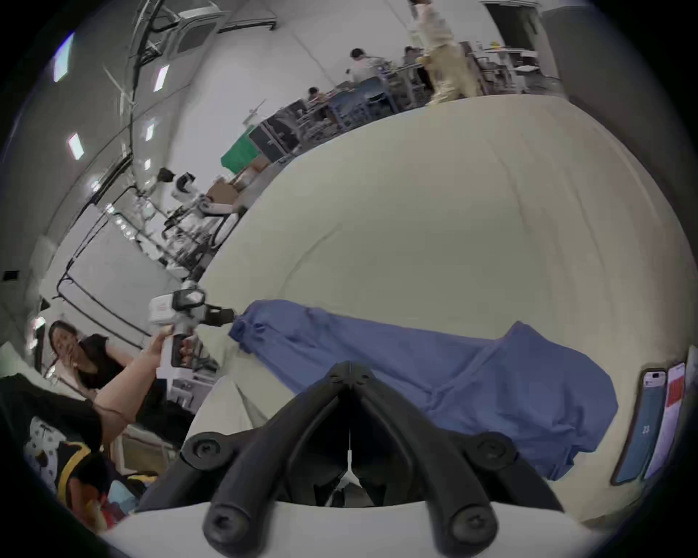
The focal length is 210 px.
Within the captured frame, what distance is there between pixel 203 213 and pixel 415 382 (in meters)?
2.96

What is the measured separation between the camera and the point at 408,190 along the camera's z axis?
1.510ft

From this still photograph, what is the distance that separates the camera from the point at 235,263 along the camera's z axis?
0.82m

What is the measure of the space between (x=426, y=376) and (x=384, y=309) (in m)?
0.13

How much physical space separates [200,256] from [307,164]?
4.09 metres

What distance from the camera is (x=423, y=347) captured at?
0.25 metres

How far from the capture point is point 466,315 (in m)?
0.25

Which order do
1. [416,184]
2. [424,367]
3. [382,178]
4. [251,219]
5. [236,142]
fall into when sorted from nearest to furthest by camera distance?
[424,367] → [416,184] → [382,178] → [251,219] → [236,142]

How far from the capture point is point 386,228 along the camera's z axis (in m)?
0.42

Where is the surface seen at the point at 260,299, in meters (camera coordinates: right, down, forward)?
(-0.245, 0.057, 0.542)

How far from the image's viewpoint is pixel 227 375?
1.411 ft

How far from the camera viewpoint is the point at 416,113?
0.84 metres

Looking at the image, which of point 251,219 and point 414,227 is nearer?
point 414,227

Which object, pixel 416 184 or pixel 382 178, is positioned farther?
pixel 382 178

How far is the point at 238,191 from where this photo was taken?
6421mm

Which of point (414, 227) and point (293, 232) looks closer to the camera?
point (414, 227)

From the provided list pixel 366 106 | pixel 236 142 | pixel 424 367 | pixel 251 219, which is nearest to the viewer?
pixel 424 367

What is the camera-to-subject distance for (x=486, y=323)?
22.7cm

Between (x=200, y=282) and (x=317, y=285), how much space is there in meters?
1.04

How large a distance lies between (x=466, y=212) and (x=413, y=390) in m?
0.32

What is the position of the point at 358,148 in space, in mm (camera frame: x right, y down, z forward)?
(47, -608, 836)

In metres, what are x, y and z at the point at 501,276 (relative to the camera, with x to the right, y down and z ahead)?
(0.219, -0.005, 0.245)

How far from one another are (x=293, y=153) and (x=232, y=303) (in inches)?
227.03
